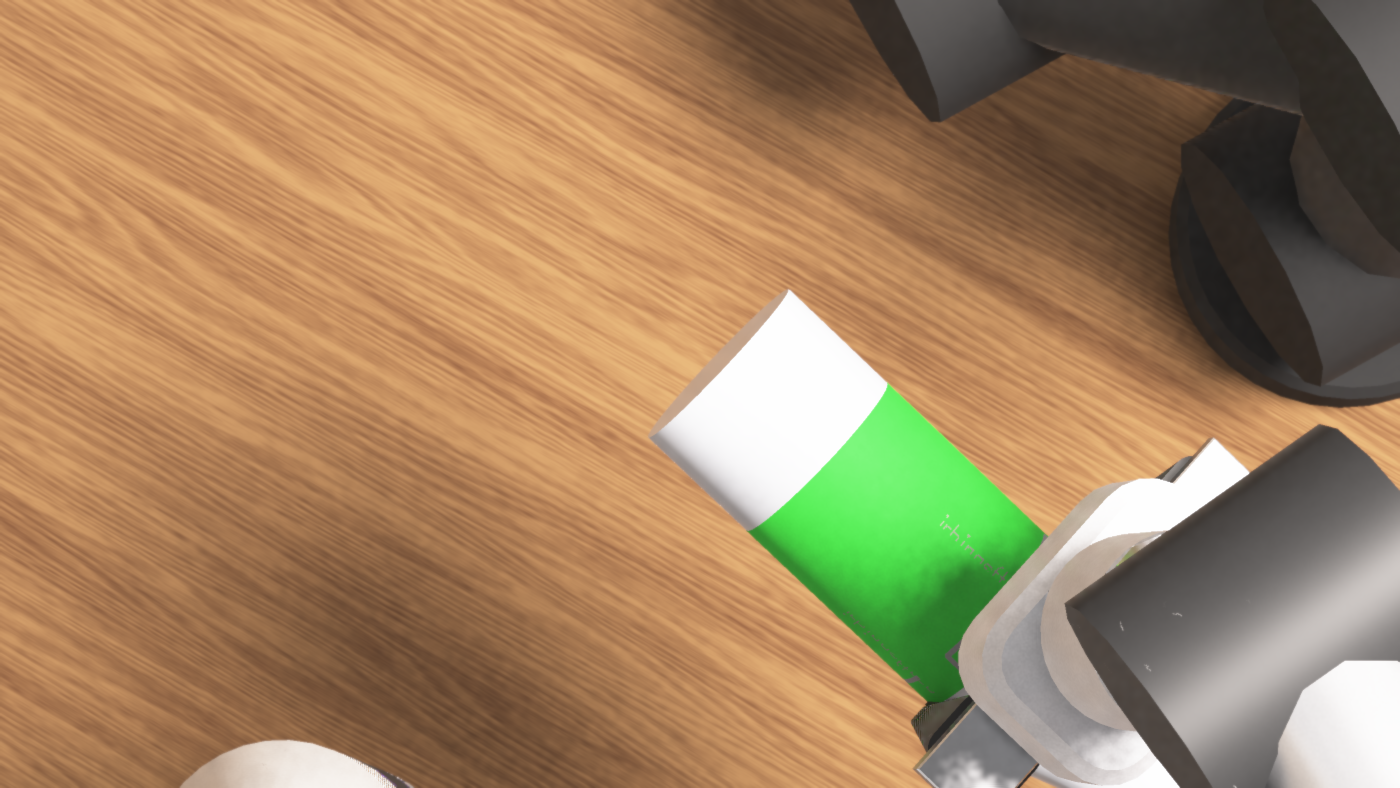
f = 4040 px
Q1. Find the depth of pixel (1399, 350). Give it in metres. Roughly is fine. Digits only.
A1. 1.5

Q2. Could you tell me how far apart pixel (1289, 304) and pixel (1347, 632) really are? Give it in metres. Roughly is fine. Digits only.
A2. 0.6

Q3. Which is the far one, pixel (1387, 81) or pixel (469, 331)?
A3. pixel (469, 331)

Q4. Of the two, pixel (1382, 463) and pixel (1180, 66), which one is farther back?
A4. pixel (1382, 463)

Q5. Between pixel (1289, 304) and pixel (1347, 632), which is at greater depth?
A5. pixel (1289, 304)

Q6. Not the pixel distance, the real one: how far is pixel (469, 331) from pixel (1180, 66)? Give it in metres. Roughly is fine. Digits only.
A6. 0.4

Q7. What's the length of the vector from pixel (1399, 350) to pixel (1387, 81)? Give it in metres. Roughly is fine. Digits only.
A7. 0.4

